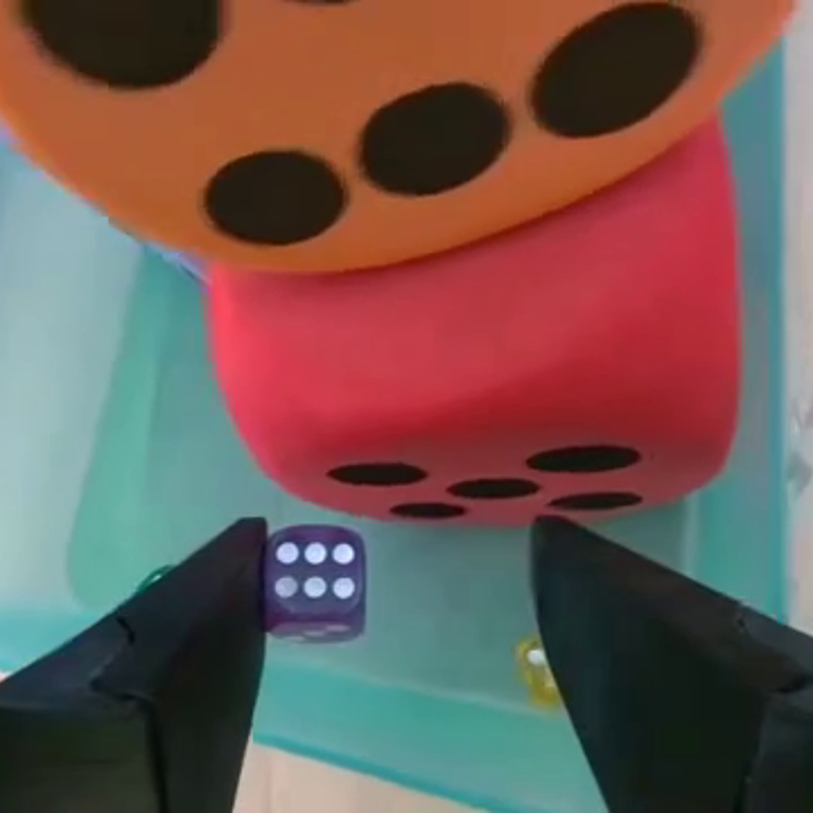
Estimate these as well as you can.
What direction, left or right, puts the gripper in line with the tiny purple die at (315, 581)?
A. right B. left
B. left
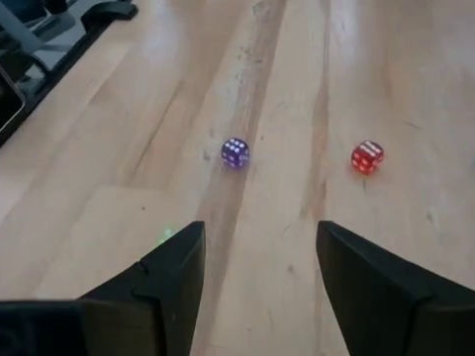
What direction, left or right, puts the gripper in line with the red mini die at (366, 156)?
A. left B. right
B. right
